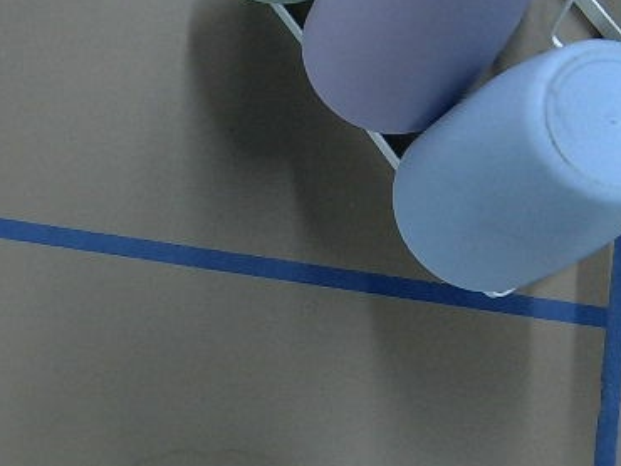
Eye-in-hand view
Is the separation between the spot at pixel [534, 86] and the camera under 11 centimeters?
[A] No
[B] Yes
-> [A]
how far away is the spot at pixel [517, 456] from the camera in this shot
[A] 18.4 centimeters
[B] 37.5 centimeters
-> [B]
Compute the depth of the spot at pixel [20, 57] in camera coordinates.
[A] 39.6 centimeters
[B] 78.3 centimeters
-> [A]
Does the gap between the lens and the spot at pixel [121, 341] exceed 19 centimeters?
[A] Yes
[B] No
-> [A]
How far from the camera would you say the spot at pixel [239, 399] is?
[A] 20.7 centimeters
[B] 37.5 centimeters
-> [B]
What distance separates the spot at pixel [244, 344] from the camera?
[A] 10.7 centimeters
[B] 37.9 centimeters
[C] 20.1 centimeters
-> [B]
